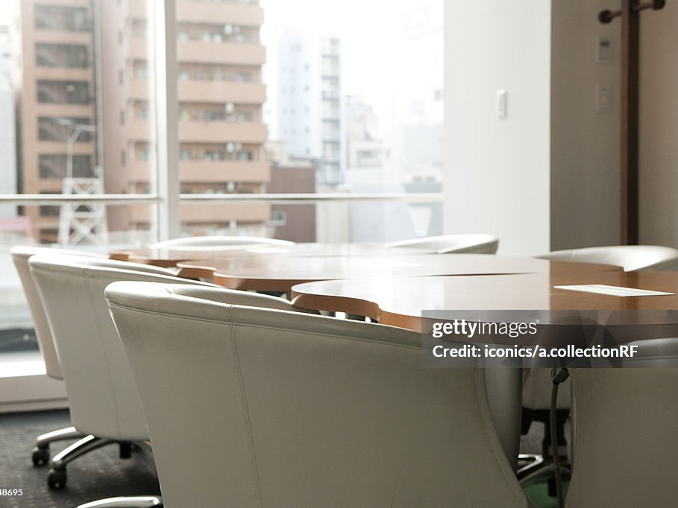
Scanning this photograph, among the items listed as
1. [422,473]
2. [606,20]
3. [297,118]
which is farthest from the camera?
[297,118]

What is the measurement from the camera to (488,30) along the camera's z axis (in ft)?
14.2

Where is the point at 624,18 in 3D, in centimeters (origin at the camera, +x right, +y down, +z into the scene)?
(129, -106, 376)

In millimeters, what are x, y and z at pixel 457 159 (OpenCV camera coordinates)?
(663, -532, 4666)

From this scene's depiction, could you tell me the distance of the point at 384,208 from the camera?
495cm

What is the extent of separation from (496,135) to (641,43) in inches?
32.0

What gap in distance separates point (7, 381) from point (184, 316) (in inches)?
117

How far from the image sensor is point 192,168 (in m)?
4.53

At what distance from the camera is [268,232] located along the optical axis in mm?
4672

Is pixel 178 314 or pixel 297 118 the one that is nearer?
pixel 178 314

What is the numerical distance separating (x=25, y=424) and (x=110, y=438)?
1.65 metres

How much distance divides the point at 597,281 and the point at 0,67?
3305mm

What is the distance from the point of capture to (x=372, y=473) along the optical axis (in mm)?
1171

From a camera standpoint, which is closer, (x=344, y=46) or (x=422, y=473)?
(x=422, y=473)

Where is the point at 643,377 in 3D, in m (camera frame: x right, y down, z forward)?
(0.43, 0.17, 1.18)

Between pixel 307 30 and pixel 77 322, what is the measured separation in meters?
3.09

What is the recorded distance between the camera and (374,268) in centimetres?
230

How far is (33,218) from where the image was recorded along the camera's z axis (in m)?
4.14

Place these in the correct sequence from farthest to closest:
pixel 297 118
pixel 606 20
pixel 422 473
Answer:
pixel 297 118
pixel 606 20
pixel 422 473

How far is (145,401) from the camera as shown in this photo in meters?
1.34

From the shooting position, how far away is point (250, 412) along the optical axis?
118cm

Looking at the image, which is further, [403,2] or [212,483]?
[403,2]

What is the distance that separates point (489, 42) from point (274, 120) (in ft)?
4.19
